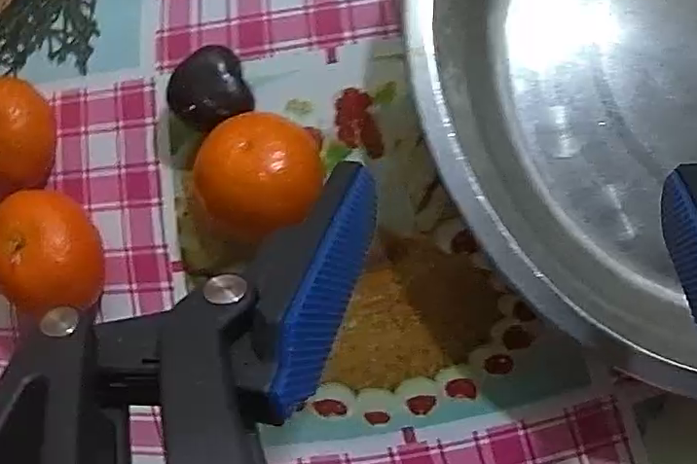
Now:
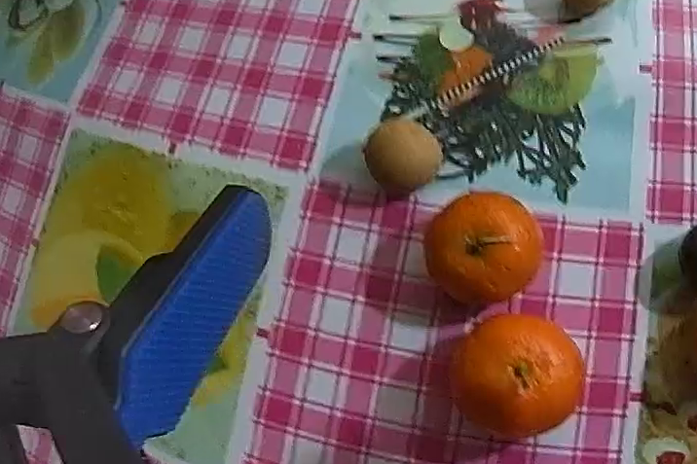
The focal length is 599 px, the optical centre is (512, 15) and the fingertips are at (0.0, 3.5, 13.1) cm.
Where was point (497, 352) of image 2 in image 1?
[3, 230]
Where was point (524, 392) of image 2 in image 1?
[20, 266]
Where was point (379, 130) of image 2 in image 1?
out of view
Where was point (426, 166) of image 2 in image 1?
out of view
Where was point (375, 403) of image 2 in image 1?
out of view
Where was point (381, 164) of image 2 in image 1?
out of view
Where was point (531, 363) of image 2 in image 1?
[24, 234]
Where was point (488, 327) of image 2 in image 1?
[0, 208]
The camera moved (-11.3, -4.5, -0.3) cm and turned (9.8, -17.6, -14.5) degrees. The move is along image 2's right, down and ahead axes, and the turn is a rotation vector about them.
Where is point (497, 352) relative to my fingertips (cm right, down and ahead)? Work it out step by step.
In image 1: (3, 230)
Lens distortion: too large to triangulate
Depth: about 14.7 cm
Right of the camera: about -0.4 cm
Down from the camera: about 9.3 cm
Offset = (right, down, depth) - fingertips = (-0.4, 9.3, 14.7) - (0.0, 3.5, 13.1) = (-0.4, 5.8, 1.6) cm
Would the fingertips close on that exact spot? no
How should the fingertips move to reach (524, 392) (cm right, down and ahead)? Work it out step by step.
In image 1: (20, 266)
Lens distortion: too large to triangulate
Depth: about 13.9 cm
Right of the camera: about 0.3 cm
Down from the camera: about 10.2 cm
Offset = (right, down, depth) - fingertips = (0.3, 10.2, 13.9) - (0.0, 3.5, 13.1) = (0.3, 6.7, 0.8) cm
Would the fingertips close on that exact spot? no
